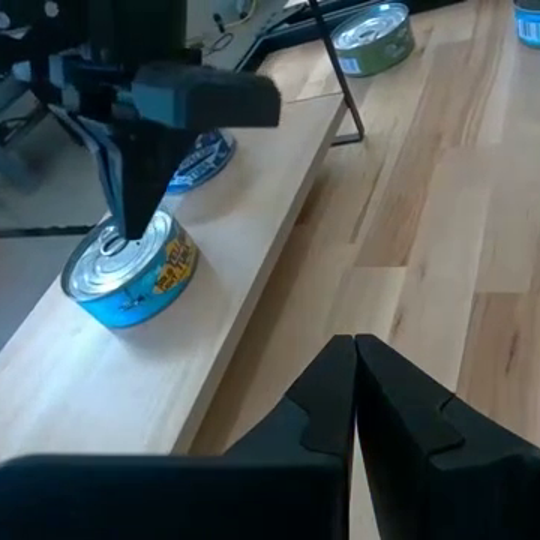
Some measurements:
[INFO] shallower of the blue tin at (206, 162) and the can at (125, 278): the can
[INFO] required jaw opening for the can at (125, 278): 0.078 meters
